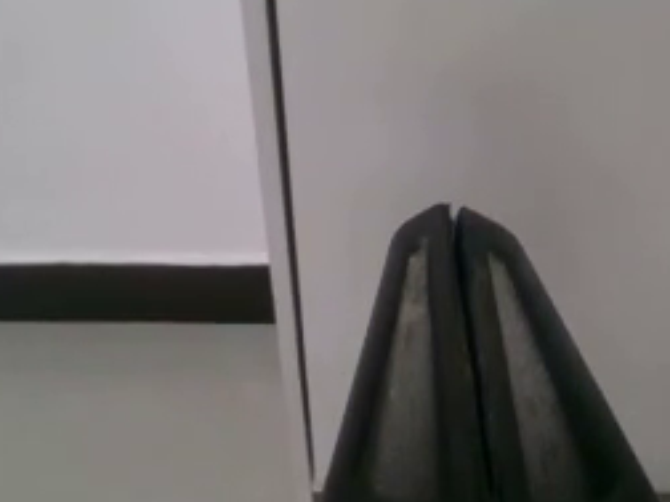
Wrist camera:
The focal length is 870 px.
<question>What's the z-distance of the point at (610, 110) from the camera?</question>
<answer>34.5 centimetres.</answer>
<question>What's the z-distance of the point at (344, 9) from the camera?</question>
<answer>31.5 centimetres.</answer>
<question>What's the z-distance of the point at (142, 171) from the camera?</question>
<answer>72.4 centimetres.</answer>
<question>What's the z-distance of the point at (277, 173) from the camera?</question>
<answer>36.1 centimetres.</answer>
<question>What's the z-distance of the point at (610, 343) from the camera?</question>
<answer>43.8 centimetres.</answer>
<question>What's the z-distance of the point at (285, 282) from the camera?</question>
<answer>40.3 centimetres.</answer>
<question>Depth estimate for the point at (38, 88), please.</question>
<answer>67.9 centimetres.</answer>
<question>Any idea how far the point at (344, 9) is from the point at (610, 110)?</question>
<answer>11.4 centimetres.</answer>
